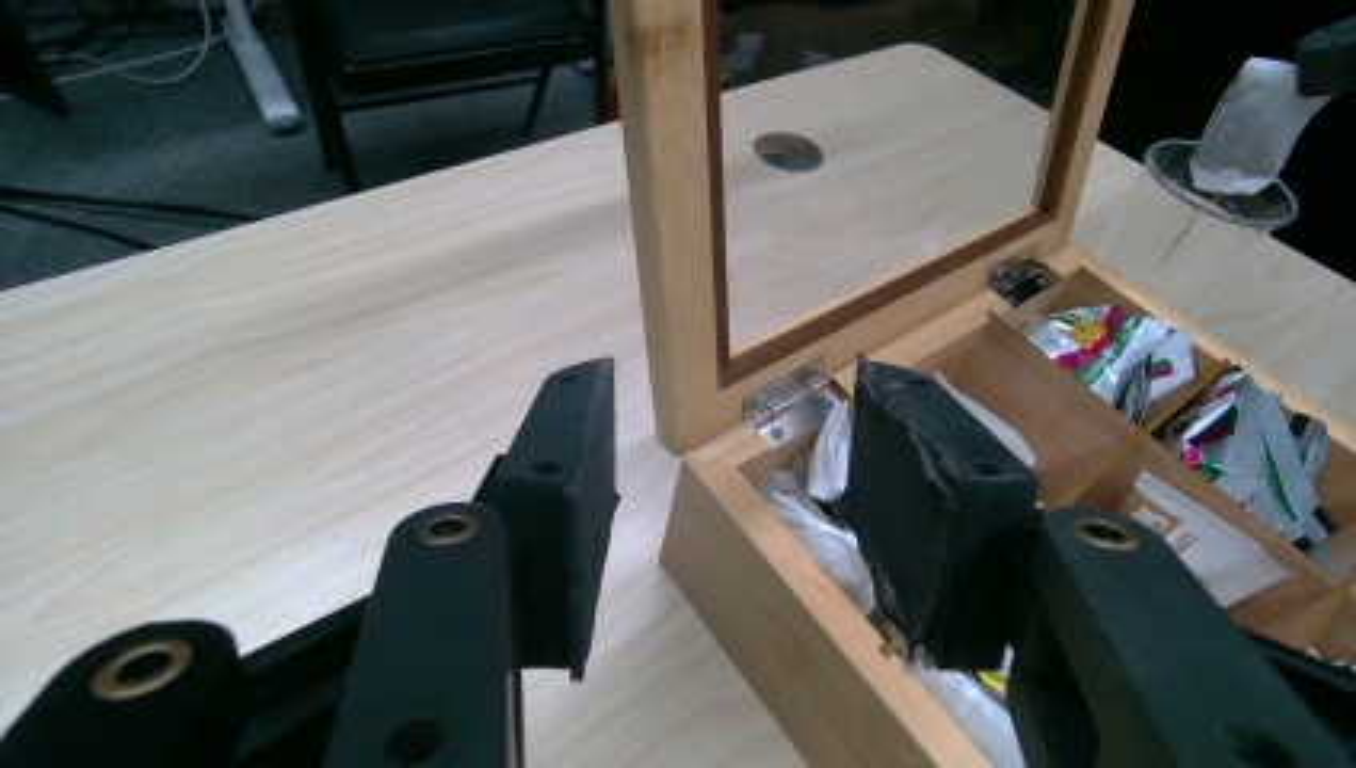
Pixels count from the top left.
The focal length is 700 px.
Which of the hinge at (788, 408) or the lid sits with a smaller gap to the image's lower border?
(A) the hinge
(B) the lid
(A)
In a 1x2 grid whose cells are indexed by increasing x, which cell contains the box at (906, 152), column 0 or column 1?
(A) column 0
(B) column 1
(B)
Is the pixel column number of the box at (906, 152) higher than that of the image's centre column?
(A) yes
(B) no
(A)
